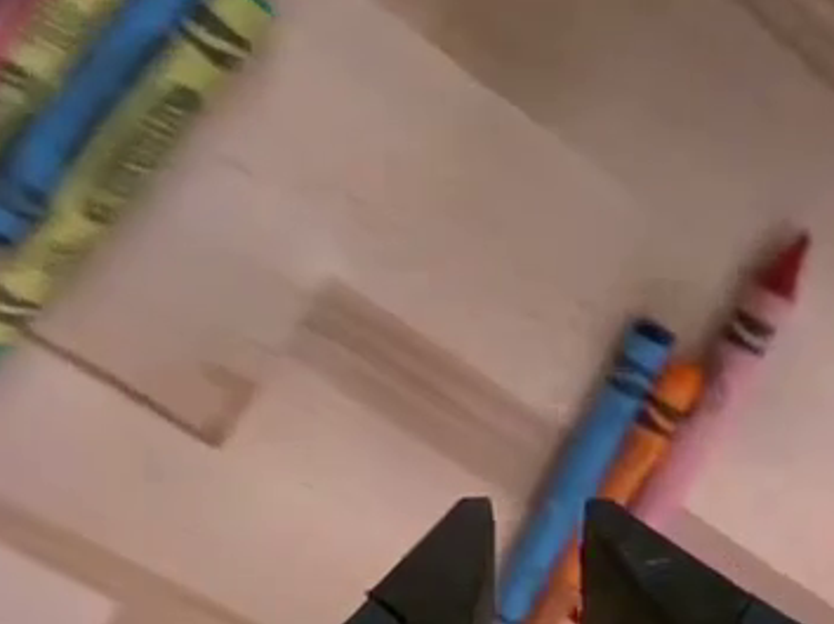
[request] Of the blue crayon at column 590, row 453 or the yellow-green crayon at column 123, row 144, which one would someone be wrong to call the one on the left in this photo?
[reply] the blue crayon
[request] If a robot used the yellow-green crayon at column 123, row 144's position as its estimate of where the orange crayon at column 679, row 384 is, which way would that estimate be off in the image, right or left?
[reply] left
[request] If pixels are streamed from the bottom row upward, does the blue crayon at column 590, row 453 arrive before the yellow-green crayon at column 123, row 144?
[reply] yes
